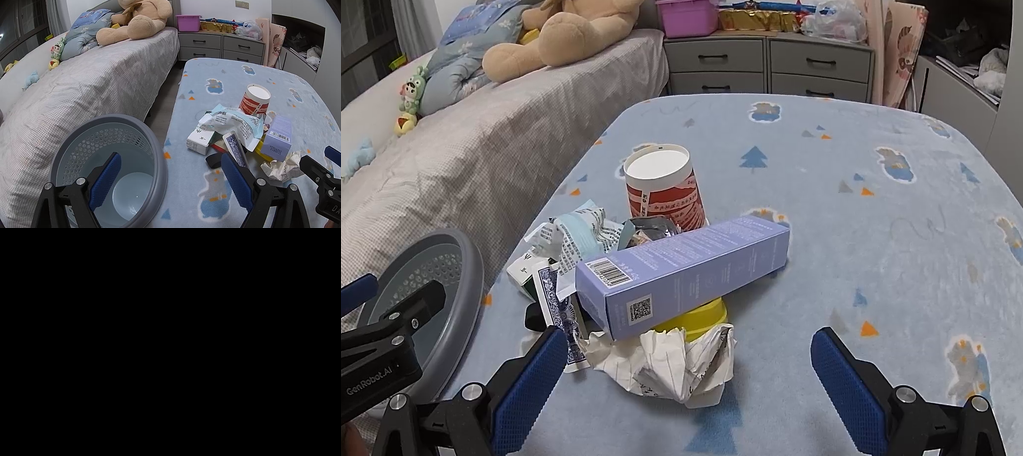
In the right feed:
In the real world, how wide is the red-and-white cup at (661,188)? Answer in mm. Tell me briefly.
Around 55 millimetres across.
I want to know how far the lilac carton at (684,270) is from the camera. Answer in mm. Tell me briefly.
Roughly 166 millimetres.
So how far away from us is the blue blanket-covered table at (887,259) in this picture? Answer in mm. Tell me briefly.
233 millimetres.
The red-and-white cup at (661,188) — depth? Answer in mm. Tell me briefly.
About 219 millimetres.
